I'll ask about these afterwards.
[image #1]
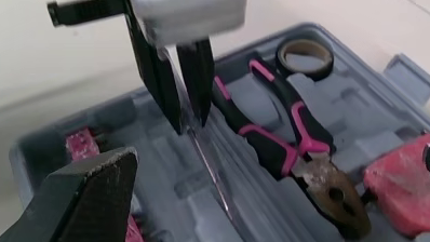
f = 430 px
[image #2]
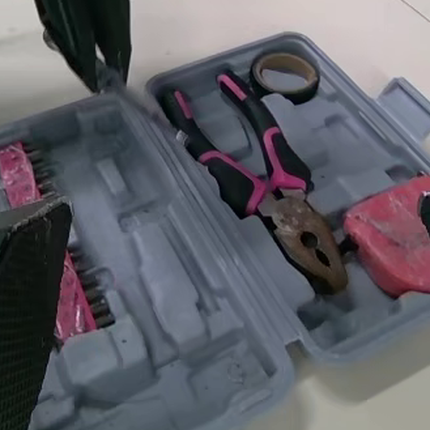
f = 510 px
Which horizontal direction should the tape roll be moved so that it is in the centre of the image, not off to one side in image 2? Left.
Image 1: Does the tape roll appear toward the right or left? Right.
